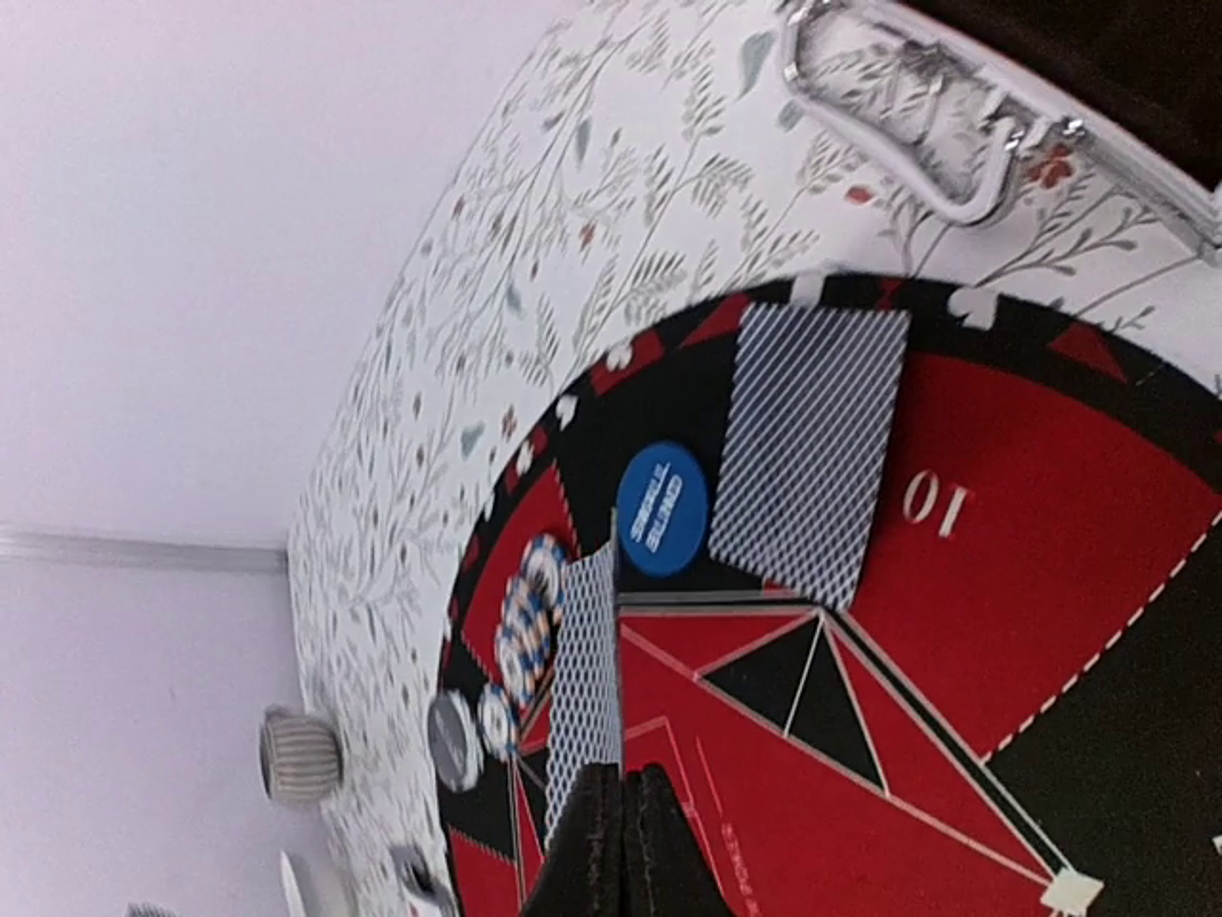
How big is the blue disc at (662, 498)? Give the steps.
Physical span ≈ 4.9 cm
Opposite edges: (662, 442), (662, 575)
Span in the image = 575 - 442 = 133 px
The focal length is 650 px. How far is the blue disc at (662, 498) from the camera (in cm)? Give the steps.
Depth = focal length * physical span / span in the image = 650 * 4.9 / 133 = 23.9 cm
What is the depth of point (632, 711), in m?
0.242
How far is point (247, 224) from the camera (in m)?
0.429
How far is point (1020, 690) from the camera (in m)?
0.132
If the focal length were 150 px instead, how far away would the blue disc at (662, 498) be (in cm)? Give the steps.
Depth = focal length * physical span / span in the image = 150 * 4.9 / 133 = 5.5 cm
